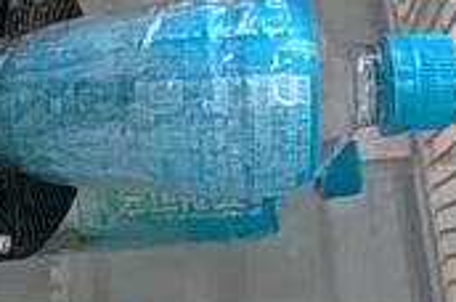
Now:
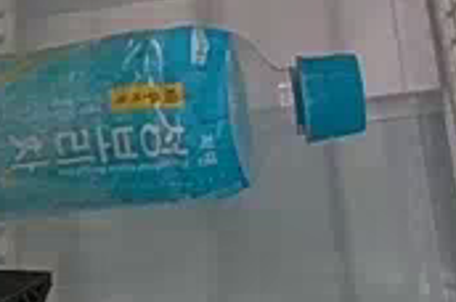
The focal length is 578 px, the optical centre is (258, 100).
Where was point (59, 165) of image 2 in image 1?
[149, 214]
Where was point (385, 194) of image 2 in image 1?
[367, 241]
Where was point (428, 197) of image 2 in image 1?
[401, 244]
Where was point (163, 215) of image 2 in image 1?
[187, 255]
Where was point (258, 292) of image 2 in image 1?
out of view
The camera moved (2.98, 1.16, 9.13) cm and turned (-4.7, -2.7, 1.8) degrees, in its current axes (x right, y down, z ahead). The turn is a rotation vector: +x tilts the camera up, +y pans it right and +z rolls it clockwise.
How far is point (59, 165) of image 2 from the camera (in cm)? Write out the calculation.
Same point in image 1: (149, 214)
Lens distortion: small
With the camera's turn undone = (149, 214) rotated by (4.7, 2.7, -1.8) degrees = (181, 168)
Disparity in x = 181 - 59 = 122 px
Pixels from centre = 181 - 258 = -77 px
Depth = (focal length · move right - pixels from centre · move ahead) / disparity = (578 · 2.98 - (-77) · 9.13) / 122 = (1722.44 - (-703.01)) / 122 = 2425.45 / 122 = 19.9 cm
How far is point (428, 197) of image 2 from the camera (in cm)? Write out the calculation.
Same point in image 1: (401, 244)
Lens distortion: small
With the camera's turn undone = (401, 244) rotated by (4.7, 2.7, -1.8) degrees = (431, 191)
Disparity in y = 191 - 197 = -6 px, too small to triangulate
Depth by eye ≈ 35.0 cm
